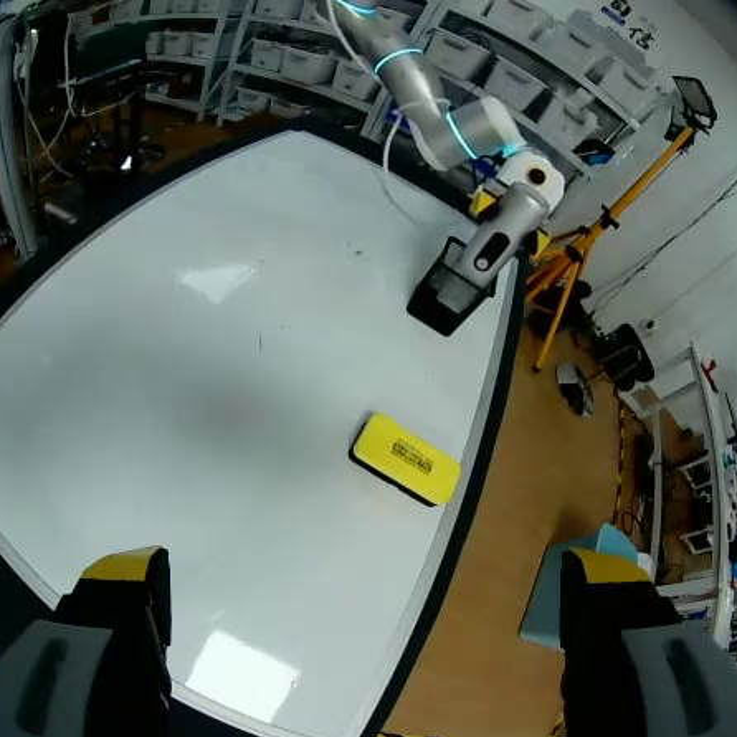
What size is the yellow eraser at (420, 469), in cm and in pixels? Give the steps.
Physical size: about 11.2 cm
Endpoints: (360, 432), (454, 491)
Size in pixels = sqrt((454 - 360)^2 + (491 - 432)^2) = 111 px
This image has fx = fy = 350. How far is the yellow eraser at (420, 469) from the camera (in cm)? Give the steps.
Depth = focal length * physical size / size in pixels = 350 * 11.2 / 111 = 35.3 cm
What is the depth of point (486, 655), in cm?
102.7
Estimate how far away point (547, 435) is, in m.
1.605
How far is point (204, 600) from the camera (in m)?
0.236
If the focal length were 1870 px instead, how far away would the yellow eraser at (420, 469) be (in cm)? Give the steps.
Depth = focal length * physical size / size in pixels = 1870 * 11.2 / 111 = 188.7 cm
